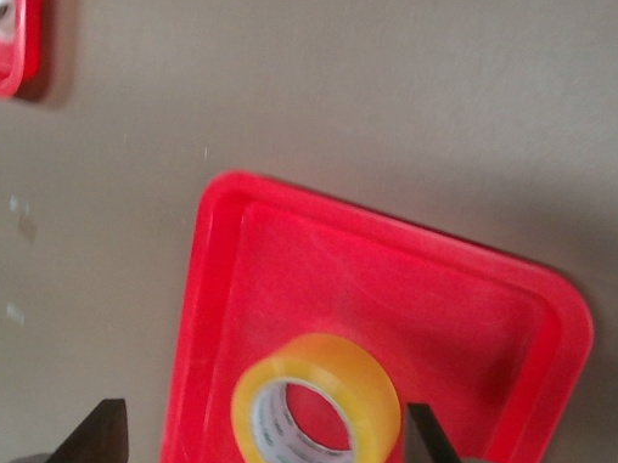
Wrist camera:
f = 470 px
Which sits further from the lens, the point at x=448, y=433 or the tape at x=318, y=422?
the tape at x=318, y=422
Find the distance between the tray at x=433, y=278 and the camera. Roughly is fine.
304 mm
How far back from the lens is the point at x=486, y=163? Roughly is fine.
282 mm
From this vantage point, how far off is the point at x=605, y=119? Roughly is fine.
252 mm
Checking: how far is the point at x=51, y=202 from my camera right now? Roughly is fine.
475 mm
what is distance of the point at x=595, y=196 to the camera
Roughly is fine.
259 mm
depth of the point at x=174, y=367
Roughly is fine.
384 mm
